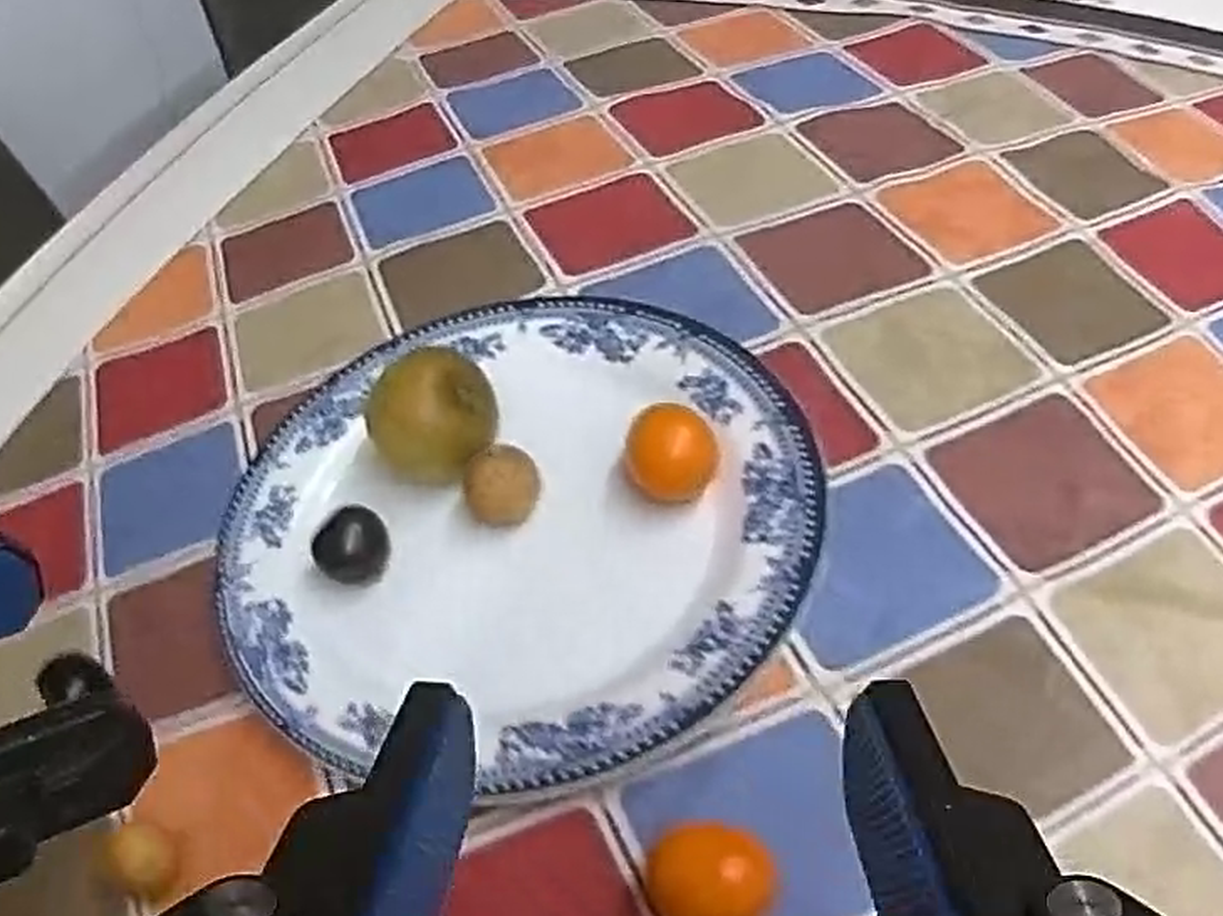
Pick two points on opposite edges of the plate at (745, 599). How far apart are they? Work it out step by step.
True size ≈ 21.6 cm
Opposite edges: (236, 674), (805, 422)
Size in pixels = √((805 - 236)² + (674 - 422)²) = 622 px
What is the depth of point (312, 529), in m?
0.367
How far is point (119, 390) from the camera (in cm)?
44.7
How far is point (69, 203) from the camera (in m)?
1.067
